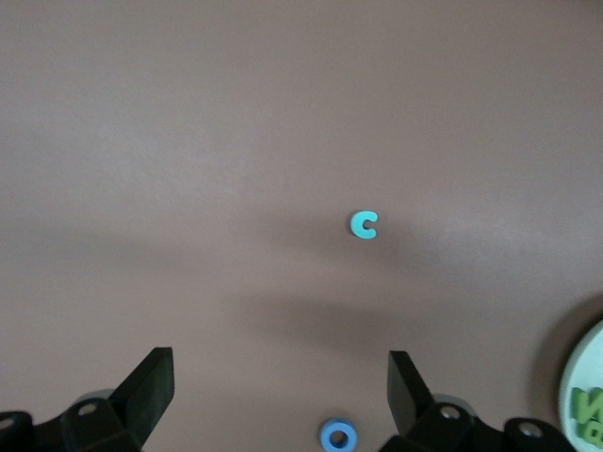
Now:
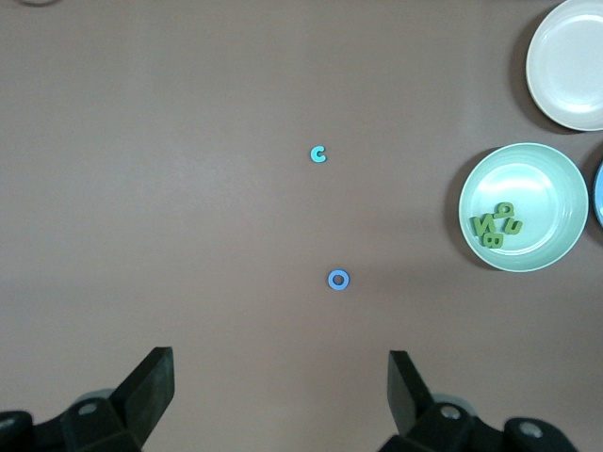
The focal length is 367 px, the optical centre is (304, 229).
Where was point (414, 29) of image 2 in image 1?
[573, 66]
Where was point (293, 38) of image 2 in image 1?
[378, 16]
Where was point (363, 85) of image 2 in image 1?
[468, 131]
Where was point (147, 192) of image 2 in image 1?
[41, 206]
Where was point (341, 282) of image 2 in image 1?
[341, 442]
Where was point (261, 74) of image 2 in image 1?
[306, 60]
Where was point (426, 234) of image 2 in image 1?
[495, 394]
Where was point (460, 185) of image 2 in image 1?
[568, 333]
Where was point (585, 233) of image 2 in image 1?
out of view
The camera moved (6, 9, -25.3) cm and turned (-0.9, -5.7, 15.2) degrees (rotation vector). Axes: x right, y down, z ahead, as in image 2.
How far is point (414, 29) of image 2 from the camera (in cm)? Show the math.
Same point in image 1: (573, 66)
Lens distortion: small
Corrected for the turn = (573, 66) rotated by (0.9, 5.7, -15.2) degrees = (576, -30)
Shift in x = 576 - 414 = 162 px
Pixels from centre = 576 - 304 = 272 px
Depth = (focal length * move right - pixels from centre * move ahead) / shift = (367 * 6 - 272 * (-25.3)) / 162 = (2202 - (-6881.6)) / 162 = 9083.6 / 162 = 56.1 cm
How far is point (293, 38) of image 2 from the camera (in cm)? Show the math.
Same point in image 1: (378, 16)
Lens distortion: small
Corrected for the turn = (378, 16) rotated by (0.9, 5.7, -15.2) degrees = (356, -13)
Shift in x = 356 - 293 = 63 px
Pixels from centre = 356 - 304 = 52 px
Depth = (focal length * move right - pixels from centre * move ahead) / shift = (367 * 6 - 52 * (-25.3)) / 63 = (2202 - (-1315.6)) / 63 = 3517.6 / 63 = 55.8 cm
